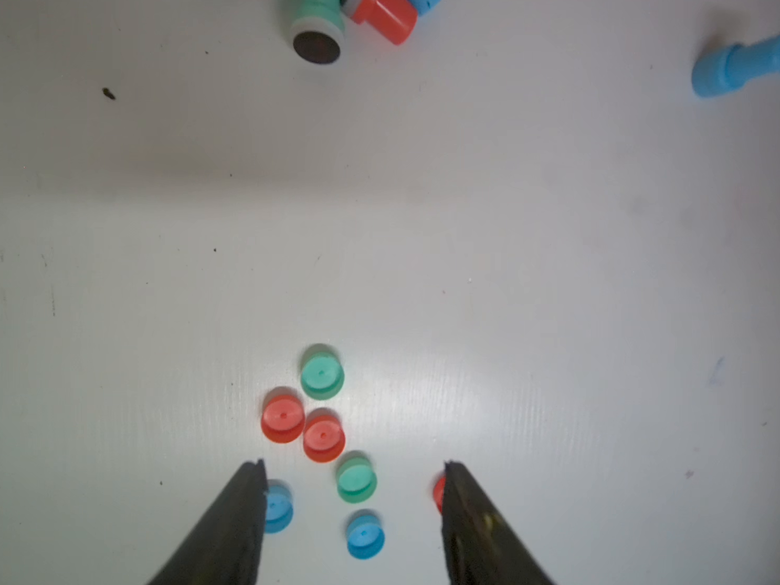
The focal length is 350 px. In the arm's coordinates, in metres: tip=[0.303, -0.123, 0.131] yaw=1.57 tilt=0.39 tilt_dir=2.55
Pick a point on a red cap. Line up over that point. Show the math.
Red cap: at (284, 417)
Going straight down, the gripper lands at: (308, 341)
Gap right in the picture ≈ -0.016 m
Gap up in the picture ≈ -0.043 m
Picture right, in the arm's axes = (cos(yaw), sin(yaw)) = (cos(1.57), sin(1.57)) = (0.001, 1.000)
Picture up, in the arm's axes = (-sin(yaw), cos(yaw)) = (-1.000, 0.001)
Move = gap right * picture right + gap up * picture up = -0.016 * (0.001, 1.000) + (-0.043) * (-1.000, 0.001) = (0.043, -0.016) m
Target = tip + move = (0.303, -0.123) + (0.043, -0.016) = (0.346, -0.139) m
Length of the move = sqrt(0.043^2 + (-0.016)^2) = 0.046 m
Lined up already (within 0.02 m)? 0.046 >= 0.02, so no
